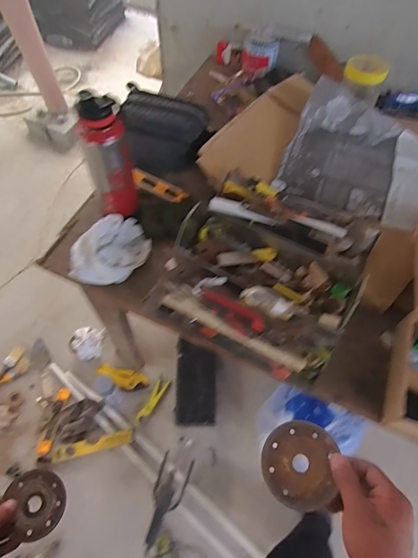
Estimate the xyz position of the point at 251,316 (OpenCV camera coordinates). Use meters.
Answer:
(0.078, 0.068, 0.649)

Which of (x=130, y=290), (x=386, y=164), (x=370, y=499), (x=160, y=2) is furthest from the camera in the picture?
(x=160, y=2)

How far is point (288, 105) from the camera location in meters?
0.907

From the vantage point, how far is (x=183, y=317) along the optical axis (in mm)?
708

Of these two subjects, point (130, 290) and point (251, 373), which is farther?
point (251, 373)

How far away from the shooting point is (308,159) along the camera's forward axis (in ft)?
2.847

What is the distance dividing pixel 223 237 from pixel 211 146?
0.264m

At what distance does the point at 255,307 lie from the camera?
65.2cm

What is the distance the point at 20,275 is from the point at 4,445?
831mm

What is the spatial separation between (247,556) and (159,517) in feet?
1.132

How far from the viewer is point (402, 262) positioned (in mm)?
781

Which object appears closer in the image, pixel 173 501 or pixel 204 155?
pixel 204 155

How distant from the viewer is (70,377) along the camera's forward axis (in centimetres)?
149.2

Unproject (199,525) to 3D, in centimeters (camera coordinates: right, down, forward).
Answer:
(-3.6, 88.8, 126.7)

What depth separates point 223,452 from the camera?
4.441 ft

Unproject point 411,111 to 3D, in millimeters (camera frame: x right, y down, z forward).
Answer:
(610, -505, 1063)

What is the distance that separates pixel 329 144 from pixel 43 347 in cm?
138.6

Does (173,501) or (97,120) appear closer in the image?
(97,120)

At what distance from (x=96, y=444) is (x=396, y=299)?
119.5 cm

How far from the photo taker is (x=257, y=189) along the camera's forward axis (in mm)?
790

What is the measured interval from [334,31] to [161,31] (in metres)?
0.610

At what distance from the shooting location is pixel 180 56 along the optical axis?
1342mm

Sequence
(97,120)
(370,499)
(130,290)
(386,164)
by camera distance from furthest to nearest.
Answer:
(386,164), (130,290), (97,120), (370,499)
